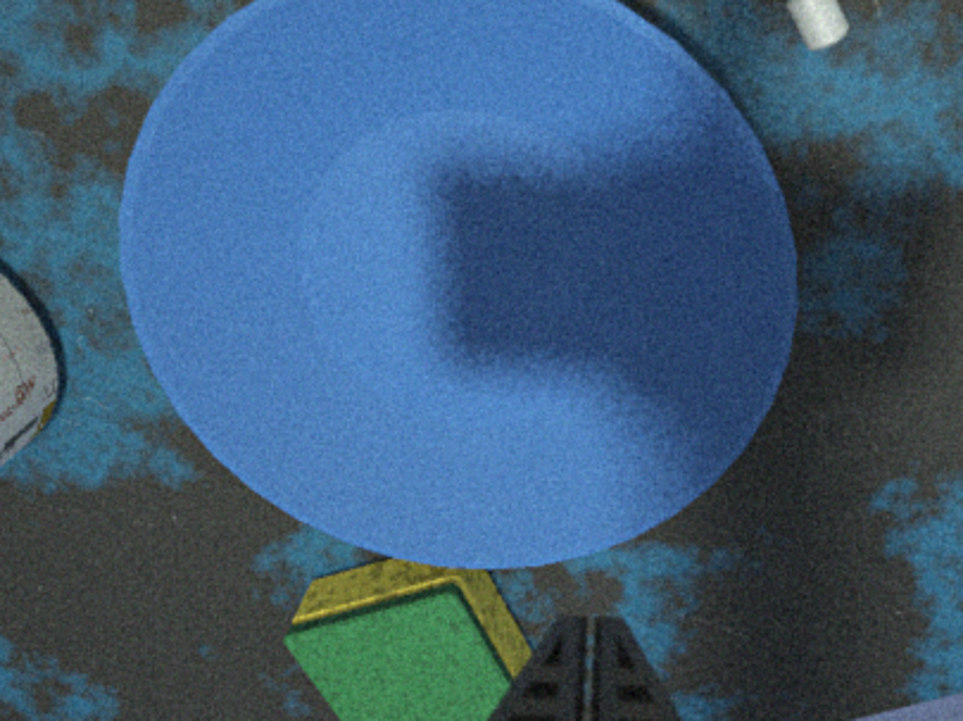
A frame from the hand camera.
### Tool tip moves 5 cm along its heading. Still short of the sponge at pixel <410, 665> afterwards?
yes

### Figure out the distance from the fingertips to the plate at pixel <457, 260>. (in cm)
about 12.9 cm

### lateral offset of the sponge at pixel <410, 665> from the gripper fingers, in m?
left by 0.062 m

